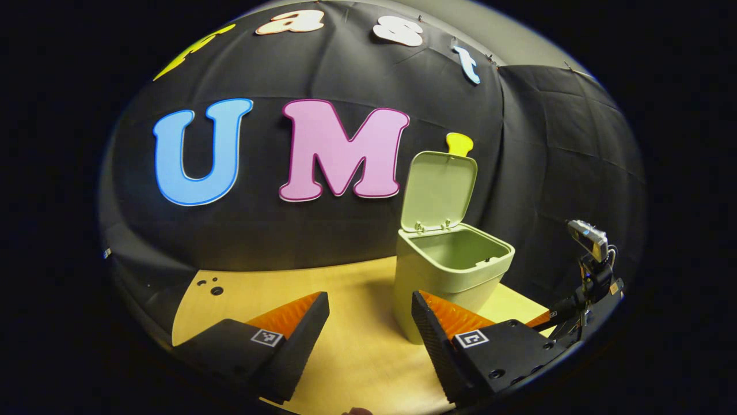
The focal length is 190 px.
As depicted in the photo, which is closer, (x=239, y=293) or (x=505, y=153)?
(x=239, y=293)

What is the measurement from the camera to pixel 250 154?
0.365 m

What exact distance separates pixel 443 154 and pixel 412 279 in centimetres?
29.8

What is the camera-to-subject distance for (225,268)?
1.568ft

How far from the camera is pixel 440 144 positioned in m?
0.564

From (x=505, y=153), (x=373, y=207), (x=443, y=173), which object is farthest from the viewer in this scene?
(x=505, y=153)

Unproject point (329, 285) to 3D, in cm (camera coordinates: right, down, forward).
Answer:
(-13.3, 26.7, 54.9)

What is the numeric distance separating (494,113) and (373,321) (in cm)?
106.8

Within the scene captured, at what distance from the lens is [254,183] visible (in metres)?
0.401

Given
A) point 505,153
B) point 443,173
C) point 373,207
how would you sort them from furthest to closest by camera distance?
point 505,153, point 373,207, point 443,173

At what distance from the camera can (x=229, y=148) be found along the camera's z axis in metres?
0.325

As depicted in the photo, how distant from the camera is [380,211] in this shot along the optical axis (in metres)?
0.588

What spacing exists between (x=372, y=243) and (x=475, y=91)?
0.855m

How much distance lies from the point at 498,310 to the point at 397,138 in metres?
0.685

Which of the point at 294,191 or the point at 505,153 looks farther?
the point at 505,153

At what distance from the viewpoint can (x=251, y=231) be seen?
1.492 feet

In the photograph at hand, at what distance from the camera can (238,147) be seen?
1.119ft

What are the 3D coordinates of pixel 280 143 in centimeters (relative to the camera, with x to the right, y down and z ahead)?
(-22.1, -19.4, 38.6)

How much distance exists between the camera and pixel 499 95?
1.923 ft

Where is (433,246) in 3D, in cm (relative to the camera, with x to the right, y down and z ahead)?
(16.2, 10.0, 44.9)

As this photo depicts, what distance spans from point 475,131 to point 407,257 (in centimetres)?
65.5

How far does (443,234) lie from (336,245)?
0.338m

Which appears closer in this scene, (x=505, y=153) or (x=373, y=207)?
(x=373, y=207)
